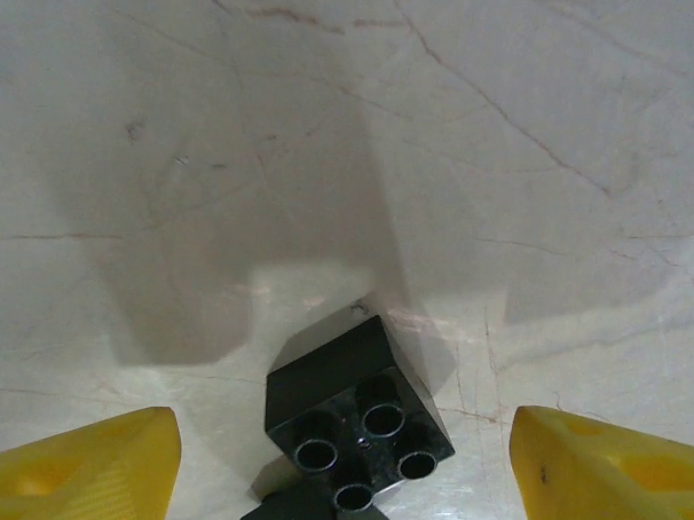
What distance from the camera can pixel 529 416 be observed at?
0.09m

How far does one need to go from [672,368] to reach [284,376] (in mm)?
109

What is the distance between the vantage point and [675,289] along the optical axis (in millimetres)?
115

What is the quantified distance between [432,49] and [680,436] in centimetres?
14.0

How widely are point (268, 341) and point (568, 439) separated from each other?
0.213ft

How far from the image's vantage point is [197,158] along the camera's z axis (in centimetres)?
8.7

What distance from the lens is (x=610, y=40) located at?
8.8cm

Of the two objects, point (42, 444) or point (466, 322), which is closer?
point (42, 444)

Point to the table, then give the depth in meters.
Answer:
(474, 146), 0.093 meters

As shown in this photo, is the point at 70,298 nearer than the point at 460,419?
Yes

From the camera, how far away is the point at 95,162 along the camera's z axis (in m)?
0.09

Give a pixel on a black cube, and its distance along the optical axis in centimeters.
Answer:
(359, 411), 9.2 centimeters

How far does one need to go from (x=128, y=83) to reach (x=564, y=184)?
0.09 meters

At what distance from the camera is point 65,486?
0.06 metres

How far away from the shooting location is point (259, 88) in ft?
0.28

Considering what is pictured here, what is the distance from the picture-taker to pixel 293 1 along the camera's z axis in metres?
0.08

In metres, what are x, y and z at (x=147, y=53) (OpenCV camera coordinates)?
(-0.036, -0.037, 0.079)

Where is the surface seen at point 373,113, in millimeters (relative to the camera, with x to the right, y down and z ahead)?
(5, -29, 88)

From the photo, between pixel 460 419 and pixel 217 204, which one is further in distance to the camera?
pixel 460 419
